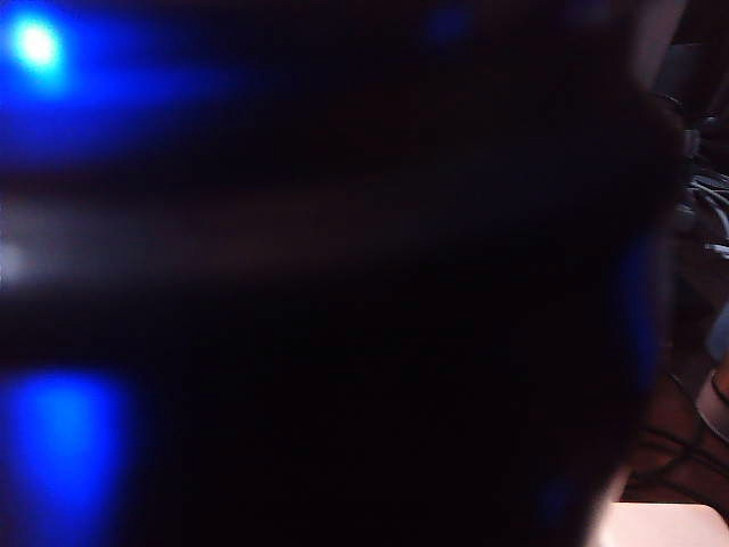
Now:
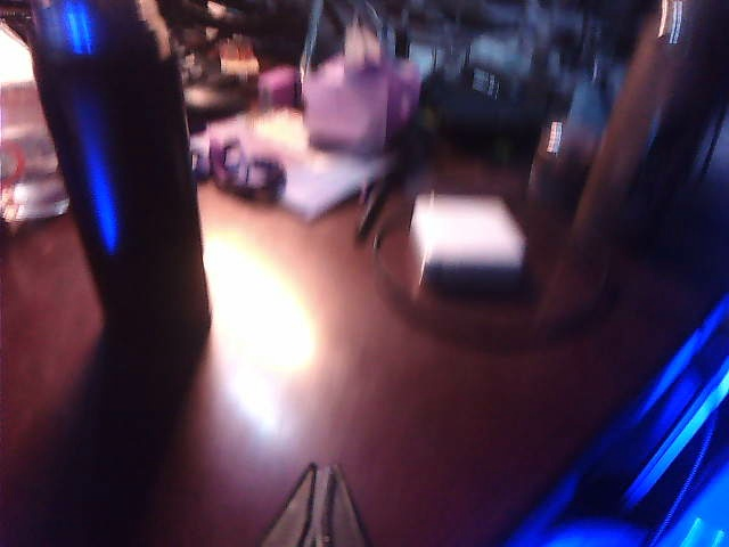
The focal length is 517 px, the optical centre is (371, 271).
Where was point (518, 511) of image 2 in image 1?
out of view
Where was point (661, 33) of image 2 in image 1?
out of view
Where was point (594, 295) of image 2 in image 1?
out of view
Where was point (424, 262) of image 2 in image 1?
out of view
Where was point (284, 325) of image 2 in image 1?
out of view
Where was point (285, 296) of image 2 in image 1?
out of view
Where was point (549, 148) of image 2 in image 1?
out of view
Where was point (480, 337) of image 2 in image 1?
out of view
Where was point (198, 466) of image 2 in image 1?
out of view
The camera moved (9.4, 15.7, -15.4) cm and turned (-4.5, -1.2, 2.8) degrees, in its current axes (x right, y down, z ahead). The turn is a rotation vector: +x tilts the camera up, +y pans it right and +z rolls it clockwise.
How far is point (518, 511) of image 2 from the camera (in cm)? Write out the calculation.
In image 1: out of view, so can't triangulate
Estimated depth ≈ 25.7 cm
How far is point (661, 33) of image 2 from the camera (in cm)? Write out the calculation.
In image 1: out of view, so can't triangulate
Estimated depth ≈ 38.6 cm
